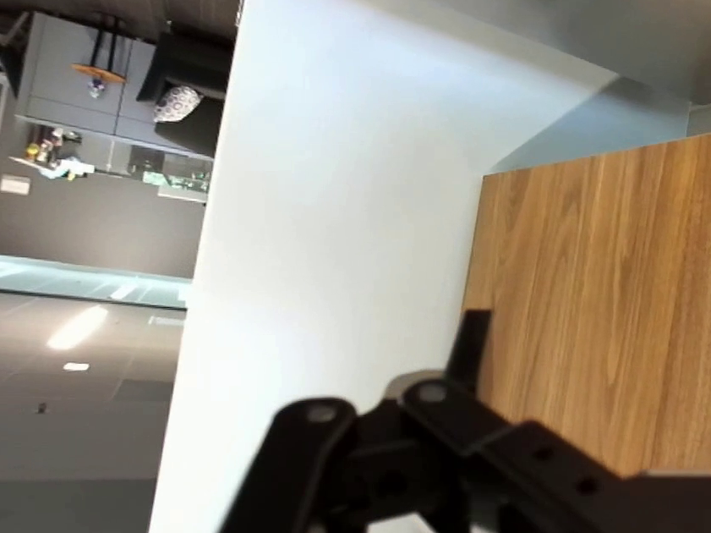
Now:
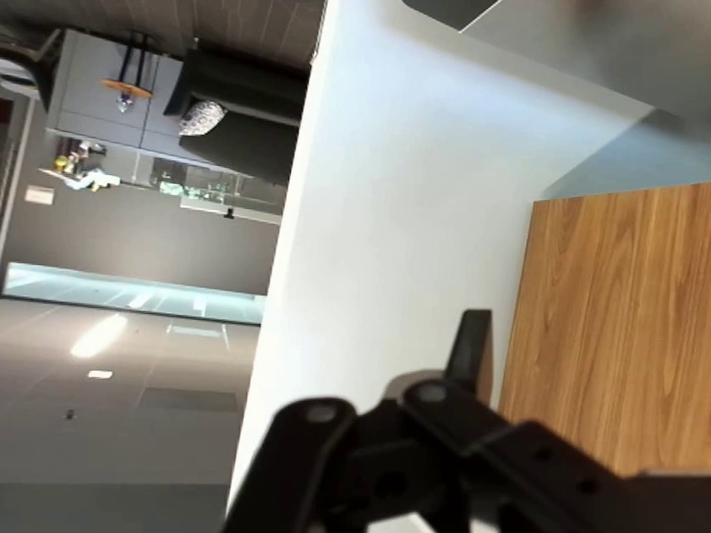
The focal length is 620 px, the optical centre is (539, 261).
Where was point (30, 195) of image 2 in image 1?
[4, 184]
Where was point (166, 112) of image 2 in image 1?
[140, 97]
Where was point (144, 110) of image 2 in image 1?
[117, 96]
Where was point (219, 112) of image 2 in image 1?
[194, 97]
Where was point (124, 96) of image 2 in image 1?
[96, 82]
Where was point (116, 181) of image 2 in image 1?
[91, 169]
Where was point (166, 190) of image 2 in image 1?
[150, 180]
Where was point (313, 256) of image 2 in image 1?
[235, 236]
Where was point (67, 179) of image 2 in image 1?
[41, 168]
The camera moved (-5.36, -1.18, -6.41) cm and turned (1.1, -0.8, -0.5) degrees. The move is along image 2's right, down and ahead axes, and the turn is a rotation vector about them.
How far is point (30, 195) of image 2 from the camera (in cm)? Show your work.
Match in image 1: (4, 184)
Lens distortion: small
Corrected for the turn = (4, 184) rotated by (-1.1, 0.8, 0.5) degrees = (21, 192)
Parallax in x = 21 − 30 = -9 px, too small to triangulate
Depth ≈ 562.6 cm
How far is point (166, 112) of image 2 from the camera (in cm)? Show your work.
Match in image 1: (140, 97)
Lens distortion: small
Corrected for the turn = (140, 97) rotated by (-1.1, 0.8, 0.5) degrees = (155, 108)
Parallax in x = 155 − 166 = -11 px
Pixels from centre = 155 − 539 = -384 px
Depth = (focal length × move right − pixels from centre × move ahead) / parallax = (620 × (-5.36) − (-384) × (-6.41)) / (-11) = (-3323.2 − 2461.44) / (-11) = -5784.64 / (-11) = 525.9 cm
